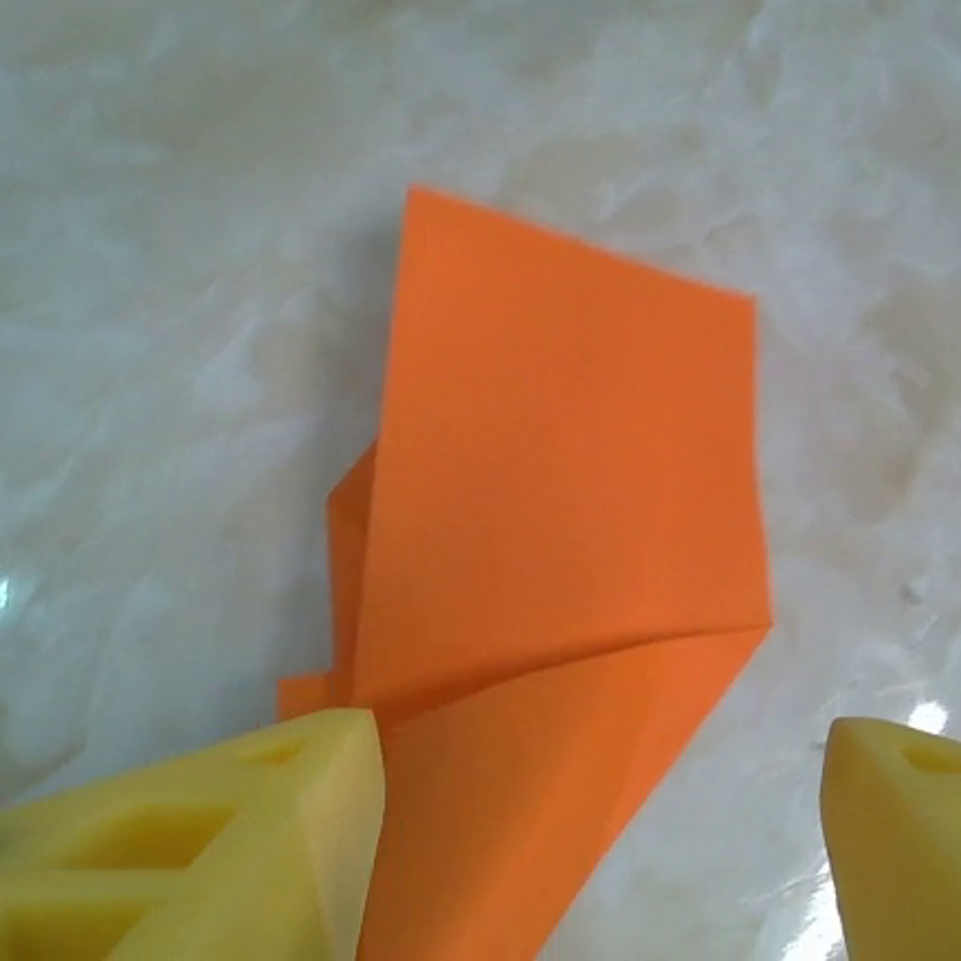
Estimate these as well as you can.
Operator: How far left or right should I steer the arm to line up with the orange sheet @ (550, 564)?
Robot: Taken left-right from the claw, the orange sheet @ (550, 564) is located 12 mm to the left.
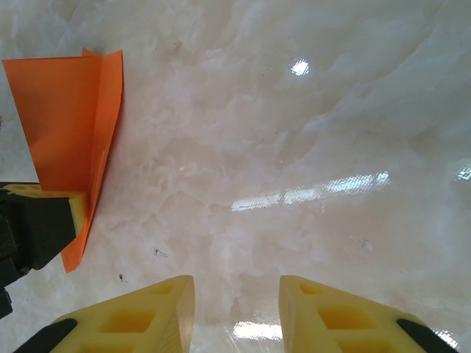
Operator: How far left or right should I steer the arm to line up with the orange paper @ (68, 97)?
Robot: Taken left-right from the claw, the orange paper @ (68, 97) is located 133 mm to the left.
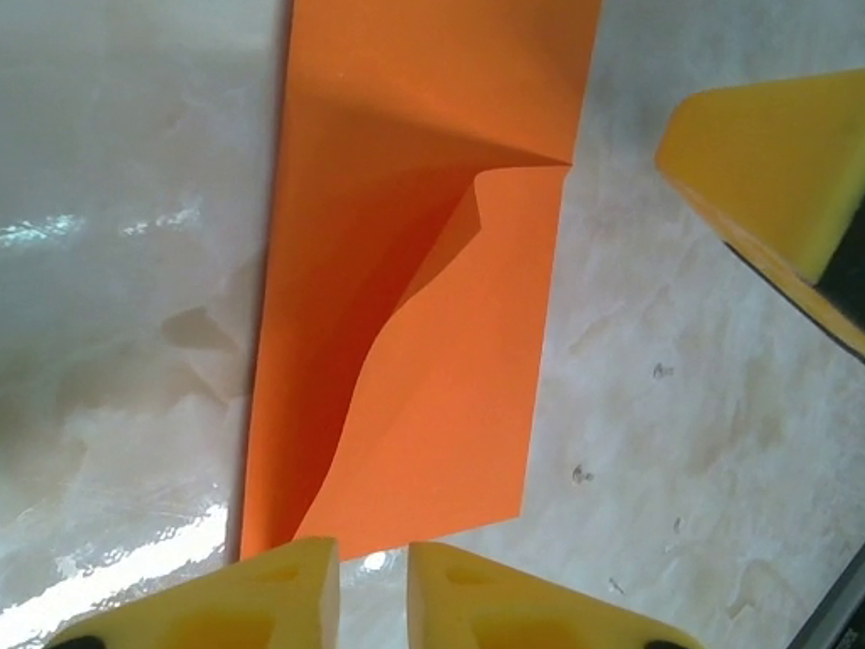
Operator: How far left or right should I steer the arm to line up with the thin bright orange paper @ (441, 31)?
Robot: Taken left-right from the claw, the thin bright orange paper @ (441, 31) is located 15 mm to the right.
